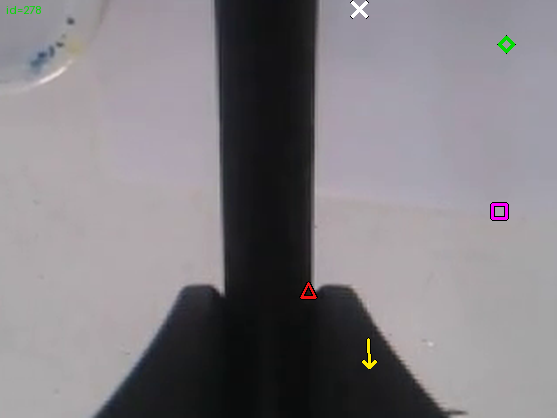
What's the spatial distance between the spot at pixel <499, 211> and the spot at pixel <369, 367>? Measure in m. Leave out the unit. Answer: 0.079
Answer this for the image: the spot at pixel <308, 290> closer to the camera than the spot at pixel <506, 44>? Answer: Yes
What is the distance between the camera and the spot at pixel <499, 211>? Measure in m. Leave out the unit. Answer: 0.166
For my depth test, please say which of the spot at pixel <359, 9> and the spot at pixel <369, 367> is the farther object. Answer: spot at pixel <359, 9>
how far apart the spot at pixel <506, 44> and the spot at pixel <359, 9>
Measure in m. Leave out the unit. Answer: 0.025
